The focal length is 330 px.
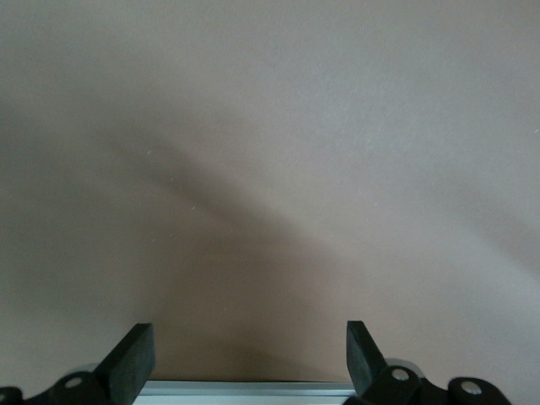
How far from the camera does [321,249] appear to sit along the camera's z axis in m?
0.332

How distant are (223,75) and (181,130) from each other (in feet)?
0.195

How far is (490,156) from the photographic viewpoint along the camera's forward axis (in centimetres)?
31.2

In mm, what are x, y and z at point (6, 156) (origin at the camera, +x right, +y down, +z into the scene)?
(-236, -44, 287)

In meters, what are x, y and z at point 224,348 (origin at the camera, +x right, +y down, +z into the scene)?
(-0.054, 0.158, 0.364)

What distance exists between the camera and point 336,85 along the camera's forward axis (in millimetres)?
284

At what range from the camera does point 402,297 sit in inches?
13.96

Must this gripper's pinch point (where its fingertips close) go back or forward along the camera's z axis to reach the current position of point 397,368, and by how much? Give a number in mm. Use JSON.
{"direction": "back", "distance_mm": 57}

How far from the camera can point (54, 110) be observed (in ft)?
0.910

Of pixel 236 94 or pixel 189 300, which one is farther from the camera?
pixel 189 300

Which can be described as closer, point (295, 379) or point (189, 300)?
point (189, 300)

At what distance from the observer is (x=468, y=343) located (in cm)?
38.0

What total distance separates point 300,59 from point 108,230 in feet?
0.780

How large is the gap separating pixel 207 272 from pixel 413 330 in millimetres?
240

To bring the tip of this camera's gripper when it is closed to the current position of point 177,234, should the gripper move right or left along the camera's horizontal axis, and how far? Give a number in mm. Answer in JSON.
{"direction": "left", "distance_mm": 82}

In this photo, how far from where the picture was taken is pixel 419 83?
28.8 centimetres

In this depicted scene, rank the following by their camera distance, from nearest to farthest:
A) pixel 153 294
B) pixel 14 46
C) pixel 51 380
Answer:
pixel 14 46 → pixel 153 294 → pixel 51 380

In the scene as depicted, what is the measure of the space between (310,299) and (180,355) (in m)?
0.159

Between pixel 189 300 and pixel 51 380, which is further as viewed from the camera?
pixel 51 380

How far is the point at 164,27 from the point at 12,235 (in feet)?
0.792

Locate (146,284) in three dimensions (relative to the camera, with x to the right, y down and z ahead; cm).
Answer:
(-12.9, 8.1, 33.4)

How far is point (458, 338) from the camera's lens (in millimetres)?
377

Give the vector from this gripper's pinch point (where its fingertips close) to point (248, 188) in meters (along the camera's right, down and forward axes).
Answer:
(-0.012, -0.079, 0.144)

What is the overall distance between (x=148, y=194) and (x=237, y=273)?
0.117 metres

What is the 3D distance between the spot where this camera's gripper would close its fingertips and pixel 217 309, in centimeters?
19.5

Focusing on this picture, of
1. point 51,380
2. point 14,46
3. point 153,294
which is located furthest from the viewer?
point 51,380

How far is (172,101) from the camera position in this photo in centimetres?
28.1
